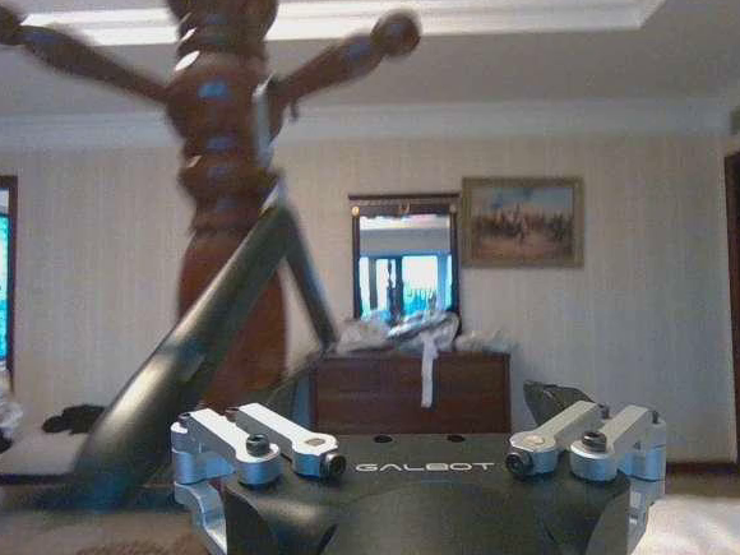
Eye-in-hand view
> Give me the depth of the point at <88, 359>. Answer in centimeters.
It's roughly 351.8 centimeters from the lens.
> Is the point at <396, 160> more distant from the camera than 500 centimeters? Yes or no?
No.
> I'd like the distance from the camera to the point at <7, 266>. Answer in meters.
Close to 3.593 meters.
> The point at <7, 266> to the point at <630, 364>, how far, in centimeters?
Looks like 437.7 centimeters.
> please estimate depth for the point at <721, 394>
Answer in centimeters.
I'd say 327.2 centimeters.
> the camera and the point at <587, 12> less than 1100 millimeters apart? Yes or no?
No.
